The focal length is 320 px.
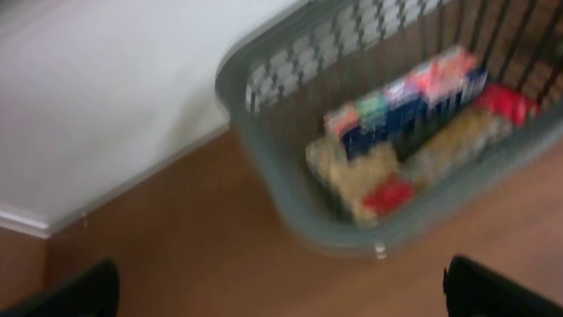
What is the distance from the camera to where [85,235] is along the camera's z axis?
73.5 centimetres

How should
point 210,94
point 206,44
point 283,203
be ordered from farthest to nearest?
point 210,94 → point 206,44 → point 283,203

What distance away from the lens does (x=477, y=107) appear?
0.49 meters

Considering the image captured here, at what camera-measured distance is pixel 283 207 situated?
27.3 cm

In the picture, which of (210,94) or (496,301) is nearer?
(496,301)

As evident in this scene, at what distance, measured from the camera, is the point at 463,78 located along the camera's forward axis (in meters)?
0.49

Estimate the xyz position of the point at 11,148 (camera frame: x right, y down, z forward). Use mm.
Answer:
(-499, -19, 596)

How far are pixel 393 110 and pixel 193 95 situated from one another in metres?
0.39

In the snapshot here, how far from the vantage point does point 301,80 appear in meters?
0.48

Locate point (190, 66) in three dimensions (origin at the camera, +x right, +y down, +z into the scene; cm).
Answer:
(-16.9, -17.1, 59.7)

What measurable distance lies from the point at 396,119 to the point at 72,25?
0.51 m

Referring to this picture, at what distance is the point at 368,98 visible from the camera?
52.6 cm

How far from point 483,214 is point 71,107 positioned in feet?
2.35

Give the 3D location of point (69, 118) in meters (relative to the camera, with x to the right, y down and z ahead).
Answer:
(-0.390, -0.074, 0.591)

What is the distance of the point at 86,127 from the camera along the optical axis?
24.27 inches

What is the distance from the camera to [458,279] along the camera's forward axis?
85mm

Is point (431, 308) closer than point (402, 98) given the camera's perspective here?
Yes

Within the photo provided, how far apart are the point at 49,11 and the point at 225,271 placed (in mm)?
486

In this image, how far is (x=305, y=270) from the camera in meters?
0.52

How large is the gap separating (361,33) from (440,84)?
15.6cm

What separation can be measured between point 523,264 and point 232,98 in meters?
0.45

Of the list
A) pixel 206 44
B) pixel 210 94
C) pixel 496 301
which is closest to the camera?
pixel 496 301

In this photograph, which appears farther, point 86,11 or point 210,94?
point 210,94
